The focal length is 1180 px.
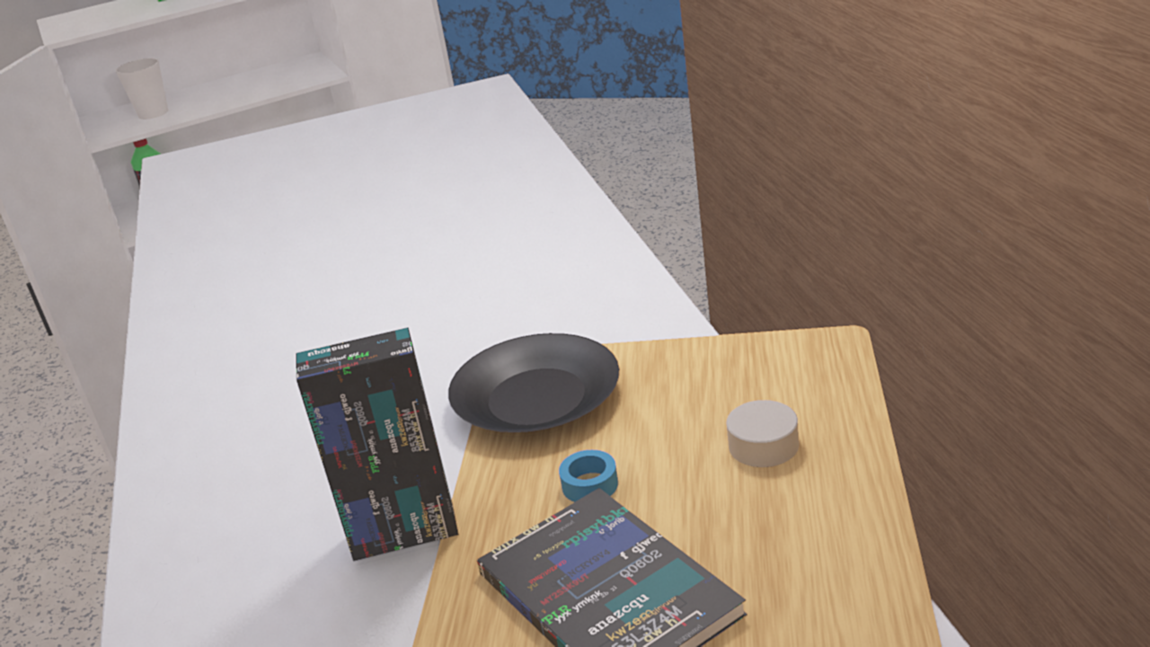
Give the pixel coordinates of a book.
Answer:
(609, 581)

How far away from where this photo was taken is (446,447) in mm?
1068

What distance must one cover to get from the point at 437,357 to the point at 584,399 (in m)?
0.192

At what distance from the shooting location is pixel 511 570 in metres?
0.892

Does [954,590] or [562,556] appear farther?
[954,590]

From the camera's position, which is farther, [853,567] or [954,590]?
[954,590]

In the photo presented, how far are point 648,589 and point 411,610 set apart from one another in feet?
0.601

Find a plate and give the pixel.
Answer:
(534, 382)

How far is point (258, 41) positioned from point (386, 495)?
2.006 metres

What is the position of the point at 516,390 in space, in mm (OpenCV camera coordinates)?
(-56, 64, 1119)

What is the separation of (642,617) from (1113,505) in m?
0.557

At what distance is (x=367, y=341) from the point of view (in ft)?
2.919

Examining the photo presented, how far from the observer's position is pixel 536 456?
1033mm

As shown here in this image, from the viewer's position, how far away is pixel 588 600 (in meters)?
0.854

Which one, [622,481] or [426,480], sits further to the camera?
[622,481]

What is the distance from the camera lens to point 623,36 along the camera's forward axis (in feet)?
13.006

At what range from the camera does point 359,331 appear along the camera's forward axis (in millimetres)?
1271

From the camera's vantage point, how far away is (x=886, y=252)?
4.790 ft

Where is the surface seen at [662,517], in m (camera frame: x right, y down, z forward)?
(0.070, 0.155, 0.942)
